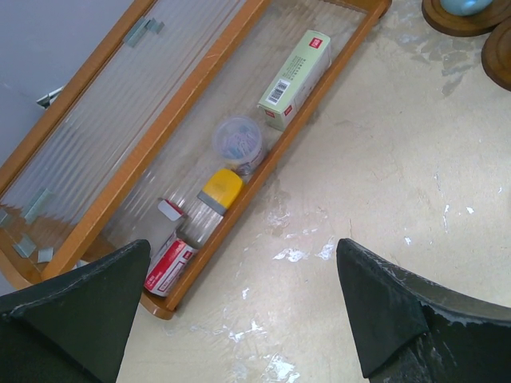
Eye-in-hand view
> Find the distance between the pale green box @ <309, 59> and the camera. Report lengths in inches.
14.4 inches.
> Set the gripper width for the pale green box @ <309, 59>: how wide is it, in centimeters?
4.6 centimeters.
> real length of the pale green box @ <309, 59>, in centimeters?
12.3 centimeters.
